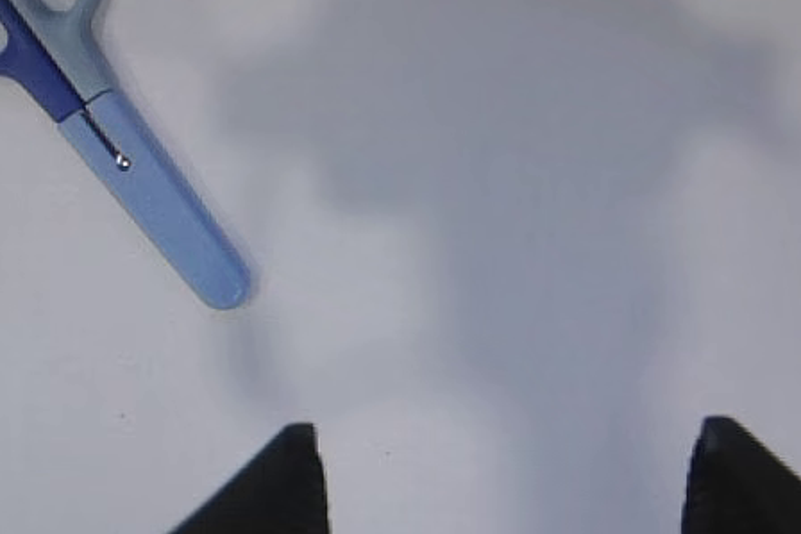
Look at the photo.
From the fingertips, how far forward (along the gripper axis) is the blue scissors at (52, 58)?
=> about 14.9 cm
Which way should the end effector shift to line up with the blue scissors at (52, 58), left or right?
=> left
